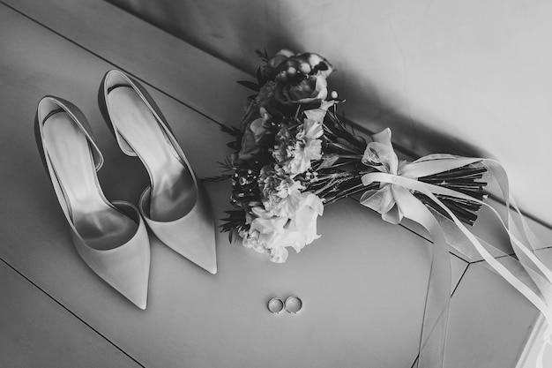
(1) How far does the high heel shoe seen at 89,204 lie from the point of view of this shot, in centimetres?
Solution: Roughly 94.4 cm from the viewpoint.
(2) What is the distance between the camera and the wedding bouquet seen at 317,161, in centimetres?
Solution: Roughly 83.3 cm.
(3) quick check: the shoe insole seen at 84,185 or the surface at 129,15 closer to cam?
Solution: Should be the shoe insole seen at 84,185.
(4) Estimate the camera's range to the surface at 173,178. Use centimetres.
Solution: The depth is 94.7 cm.
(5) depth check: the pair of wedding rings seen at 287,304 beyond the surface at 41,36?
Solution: No
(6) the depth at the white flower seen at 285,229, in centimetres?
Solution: 83.1 cm from the camera.
